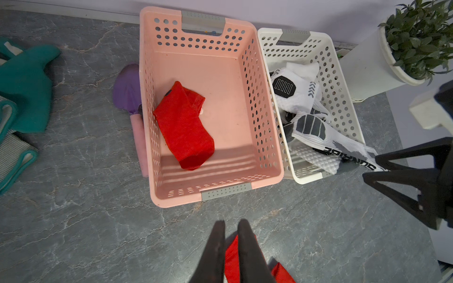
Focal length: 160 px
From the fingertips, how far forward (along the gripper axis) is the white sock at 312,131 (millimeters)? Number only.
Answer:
213
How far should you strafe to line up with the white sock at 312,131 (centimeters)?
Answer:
15.9 to the right
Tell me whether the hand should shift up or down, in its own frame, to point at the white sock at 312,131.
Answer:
down
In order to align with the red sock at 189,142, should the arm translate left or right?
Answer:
left
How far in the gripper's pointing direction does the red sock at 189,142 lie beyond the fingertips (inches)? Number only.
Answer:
8.0
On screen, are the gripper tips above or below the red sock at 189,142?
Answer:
below
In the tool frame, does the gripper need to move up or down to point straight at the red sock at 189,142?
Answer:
down
